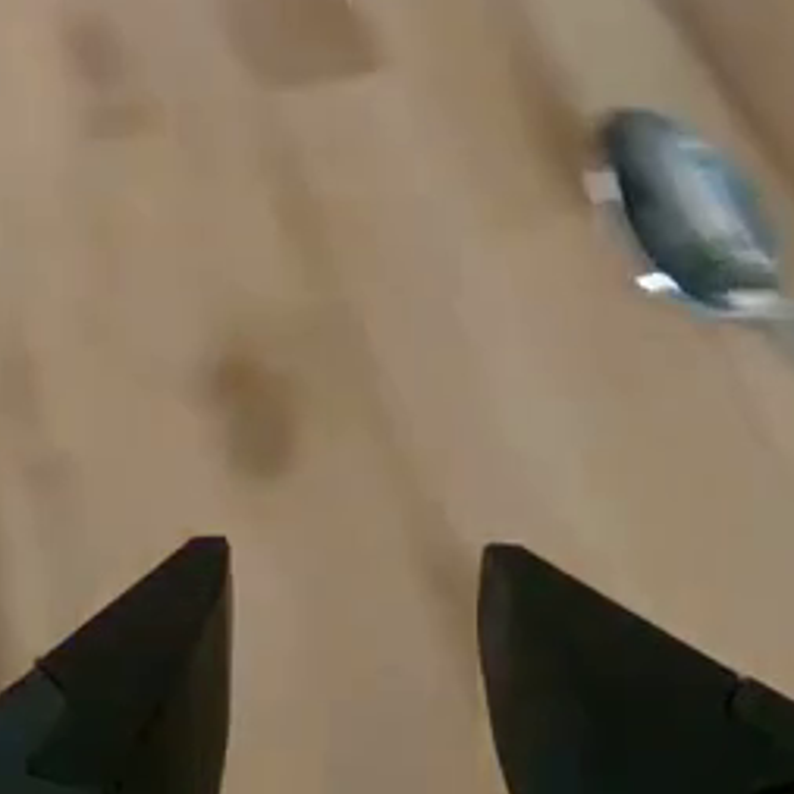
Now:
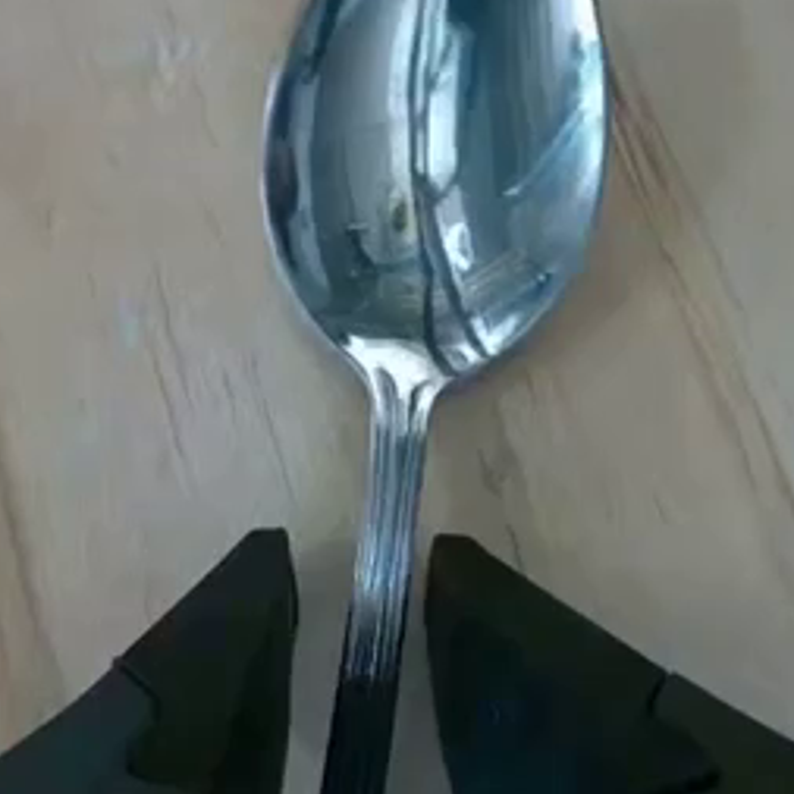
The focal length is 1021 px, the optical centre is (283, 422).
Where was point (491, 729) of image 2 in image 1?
on the gripper
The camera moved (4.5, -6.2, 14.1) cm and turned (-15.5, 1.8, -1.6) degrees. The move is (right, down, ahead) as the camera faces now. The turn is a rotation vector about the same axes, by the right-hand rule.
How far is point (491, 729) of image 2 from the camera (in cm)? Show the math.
Same point in image 1: it moves with the camera, so can't triangulate
Estimated depth ~ 8.5 cm
